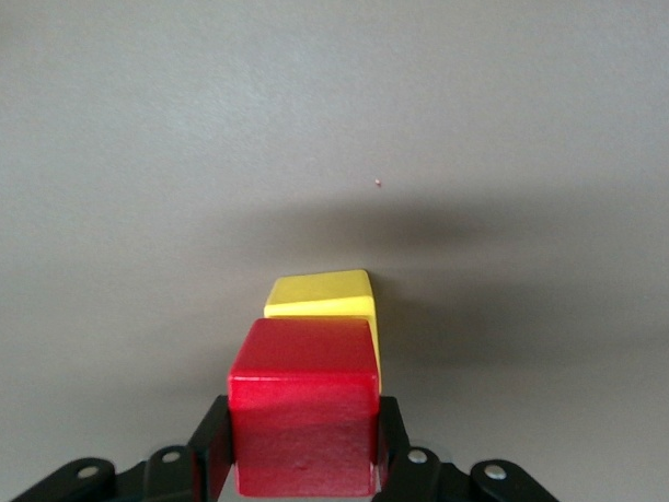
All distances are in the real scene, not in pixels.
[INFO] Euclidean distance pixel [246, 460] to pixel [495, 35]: 21.6 centimetres
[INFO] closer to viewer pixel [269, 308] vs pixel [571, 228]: Pixel [269, 308]
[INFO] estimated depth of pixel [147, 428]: 25.4 centimetres
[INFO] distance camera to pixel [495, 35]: 20.6 centimetres
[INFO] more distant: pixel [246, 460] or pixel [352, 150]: Pixel [352, 150]
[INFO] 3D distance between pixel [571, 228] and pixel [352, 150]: 12.5 centimetres
